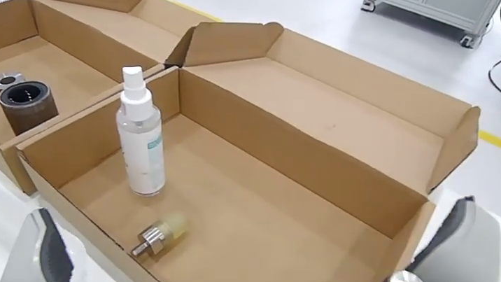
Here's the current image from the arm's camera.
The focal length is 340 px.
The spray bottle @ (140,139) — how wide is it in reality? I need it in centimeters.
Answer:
3.8
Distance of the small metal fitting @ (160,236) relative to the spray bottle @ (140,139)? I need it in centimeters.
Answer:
9.0
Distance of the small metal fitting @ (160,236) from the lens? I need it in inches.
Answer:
12.2
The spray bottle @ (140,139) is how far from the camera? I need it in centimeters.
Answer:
30.2
